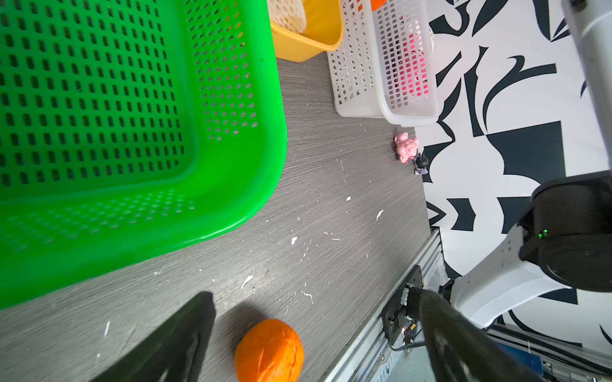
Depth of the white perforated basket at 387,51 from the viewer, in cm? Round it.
48 centimetres.
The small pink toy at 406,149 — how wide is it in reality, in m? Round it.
0.06 metres or so.
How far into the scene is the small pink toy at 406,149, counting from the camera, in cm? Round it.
About 51 centimetres.
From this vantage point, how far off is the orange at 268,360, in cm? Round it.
Roughly 19 centimetres from the viewpoint.
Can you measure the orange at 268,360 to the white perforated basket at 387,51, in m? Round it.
They're about 0.56 metres apart.
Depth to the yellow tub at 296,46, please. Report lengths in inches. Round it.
That's 10 inches.
